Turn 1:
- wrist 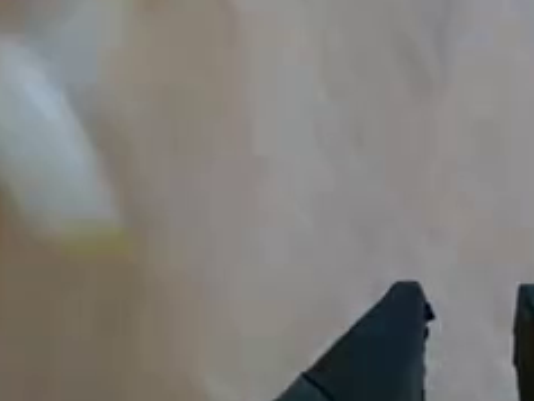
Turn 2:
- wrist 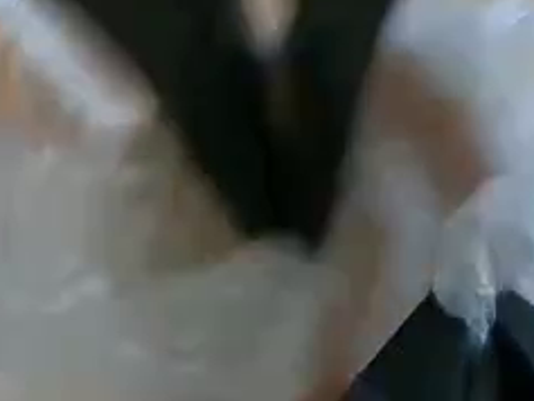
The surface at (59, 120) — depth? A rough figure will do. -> Roughly 0.21 meters
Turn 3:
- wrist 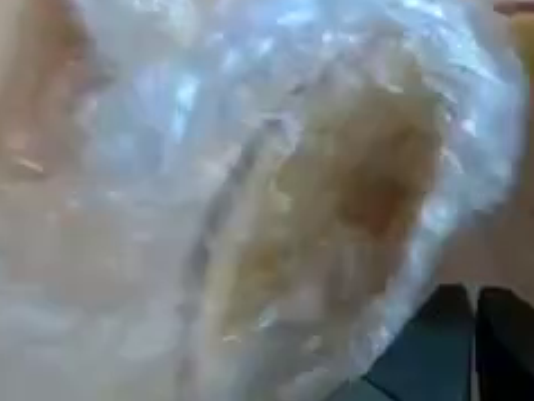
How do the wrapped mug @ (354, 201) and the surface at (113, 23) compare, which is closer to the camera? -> The wrapped mug @ (354, 201)
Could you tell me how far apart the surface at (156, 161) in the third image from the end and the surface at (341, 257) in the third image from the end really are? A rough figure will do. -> Roughly 0.05 meters
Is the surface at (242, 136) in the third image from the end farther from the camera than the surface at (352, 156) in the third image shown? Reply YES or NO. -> YES
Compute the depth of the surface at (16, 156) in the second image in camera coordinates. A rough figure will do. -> Roughly 0.21 meters
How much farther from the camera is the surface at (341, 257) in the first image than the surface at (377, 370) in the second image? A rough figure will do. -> 0.11 meters
